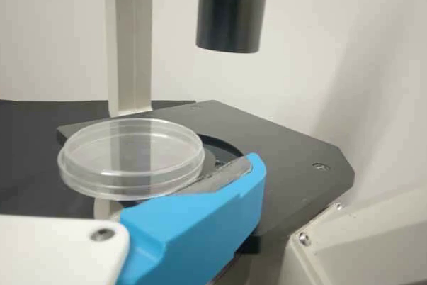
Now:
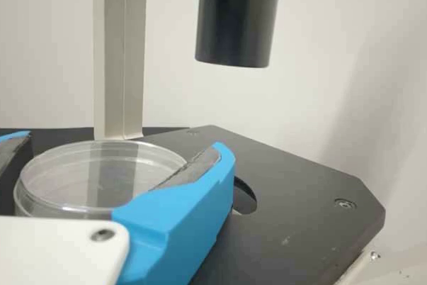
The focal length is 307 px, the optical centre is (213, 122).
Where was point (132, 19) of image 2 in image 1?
[141, 11]
